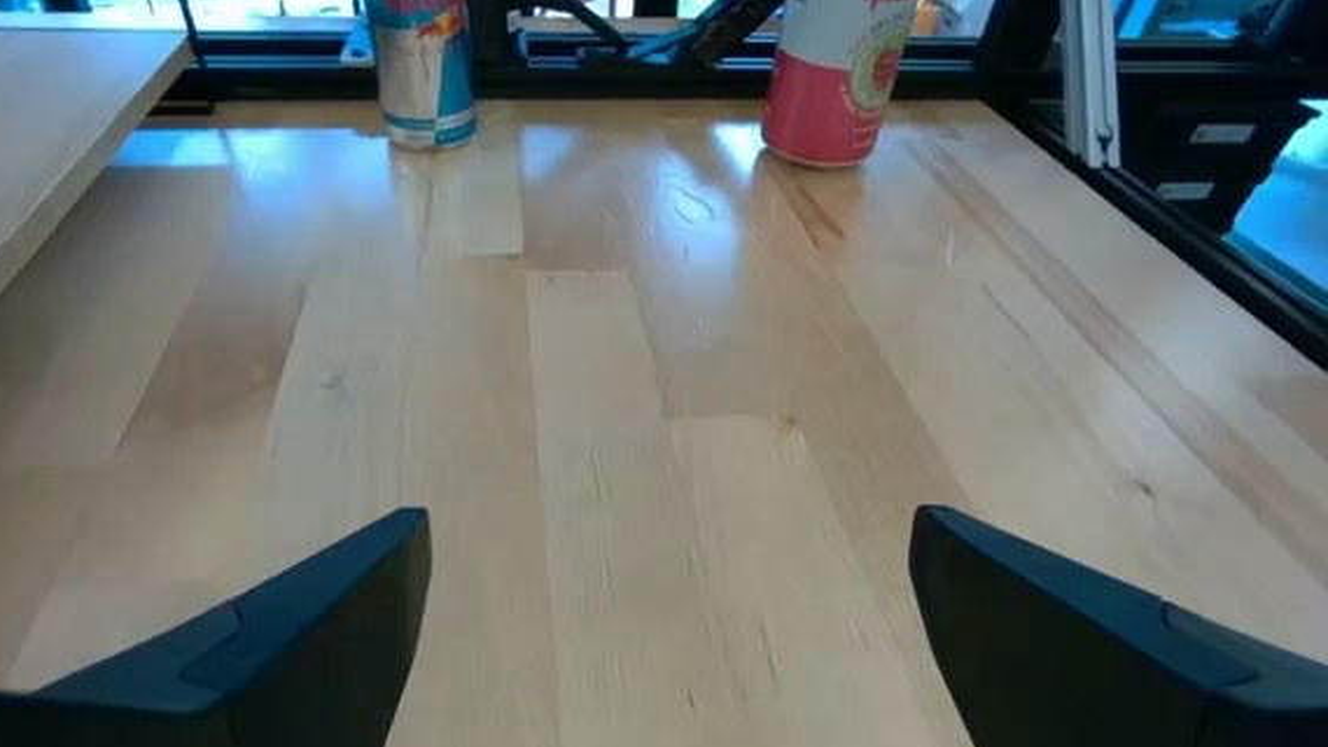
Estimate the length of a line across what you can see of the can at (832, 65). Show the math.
Physical size ≈ 6.2 cm
Edge pixels: (775, 53), (894, 78)
Size in the image = √((894 - 775)² + (78 - 53)²) = 122 px
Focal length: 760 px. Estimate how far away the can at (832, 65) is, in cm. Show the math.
Depth = focal length · physical size / size in the image = 760 · 6.2 / 122 = 38.6 cm
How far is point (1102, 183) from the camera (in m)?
0.433
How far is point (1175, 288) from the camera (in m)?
0.353
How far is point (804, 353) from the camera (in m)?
0.304
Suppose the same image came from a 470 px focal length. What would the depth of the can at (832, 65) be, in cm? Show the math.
Depth = focal length · physical size / size in the image = 470 · 6.2 / 122 = 23.9 cm
